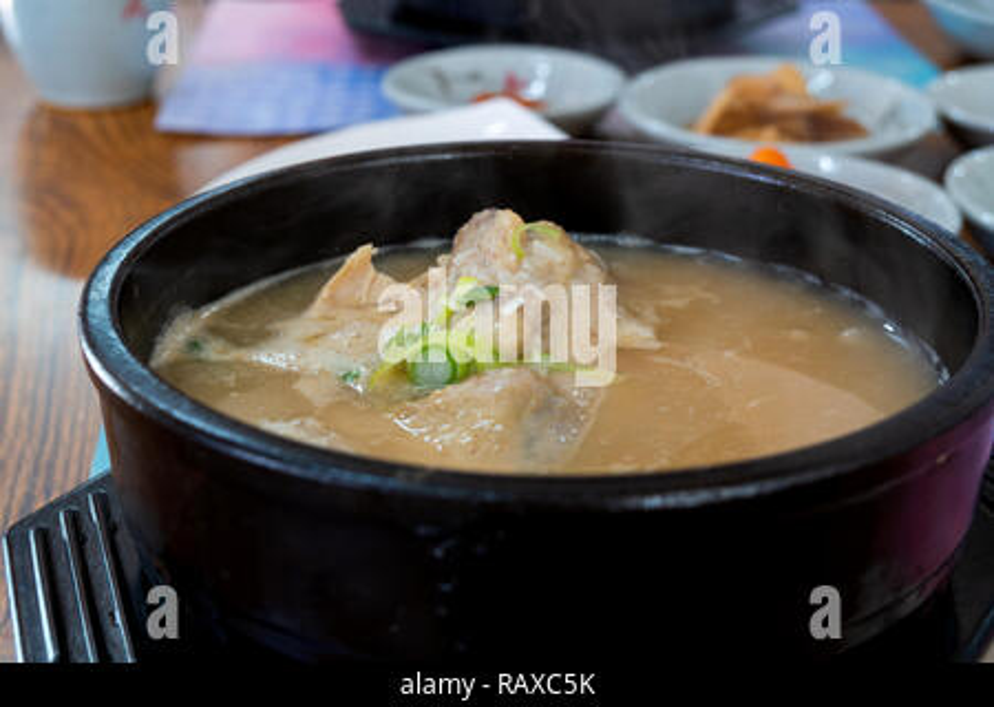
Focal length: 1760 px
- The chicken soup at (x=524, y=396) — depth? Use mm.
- 328 mm.
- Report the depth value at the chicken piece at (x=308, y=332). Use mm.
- 373 mm.
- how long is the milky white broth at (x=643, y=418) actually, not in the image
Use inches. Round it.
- 6 in.
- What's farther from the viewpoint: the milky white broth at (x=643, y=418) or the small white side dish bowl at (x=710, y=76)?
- The small white side dish bowl.
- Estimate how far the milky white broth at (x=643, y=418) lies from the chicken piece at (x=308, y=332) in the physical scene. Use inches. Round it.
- 3 in.
